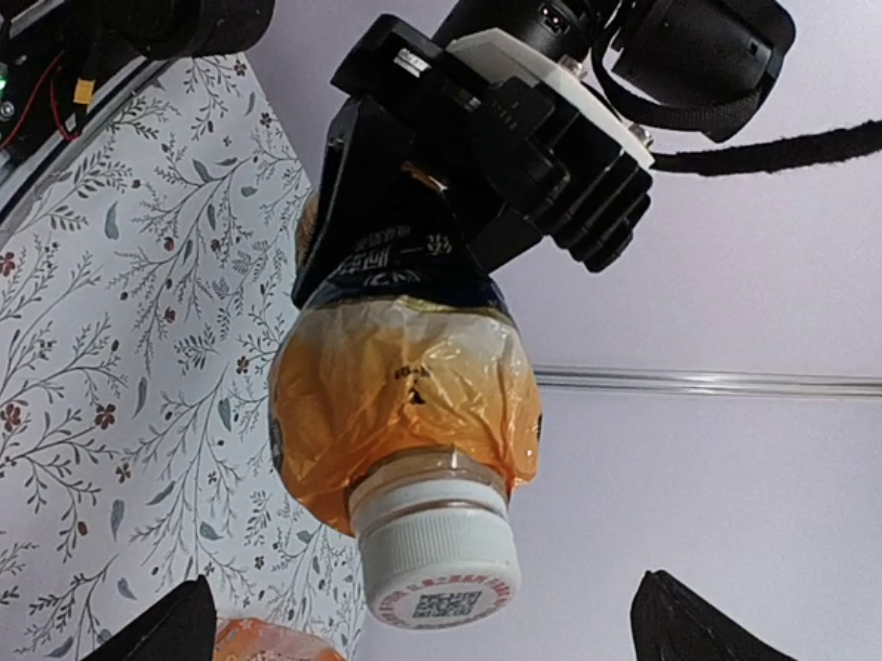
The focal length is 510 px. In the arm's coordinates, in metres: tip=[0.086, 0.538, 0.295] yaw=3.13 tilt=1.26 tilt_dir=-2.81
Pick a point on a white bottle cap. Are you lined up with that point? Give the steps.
White bottle cap: pixel (438, 556)
Where the gripper would land if it went straight down: (423, 611)
Offset right in the picture ≈ -0.011 m (as if seen from straight overhead; perspective puts the point's pixel right of the landing spot)
Offset up in the picture ≈ 0.021 m
Picture right, in the arm's axes = (cos(yaw), sin(yaw)) = (cos(3.13), sin(3.13)) = (-1.000, 0.012)
Picture up, in the arm's axes = (-sin(yaw), cos(yaw)) = (-0.012, -1.000)
Move = offset right × picture right + offset up × picture up = -0.011 × (-1.000, 0.012) + 0.021 × (-0.012, -1.000) = (0.011, -0.021) m
New position = tip + move = (0.086, 0.538) + (0.011, -0.021) = (0.097, 0.517) m
Length of the move = √(0.011² + (-0.021)²) = 0.024 m
Lined up (within 0.02 m)? 0.024 ≥ 0.02, so no
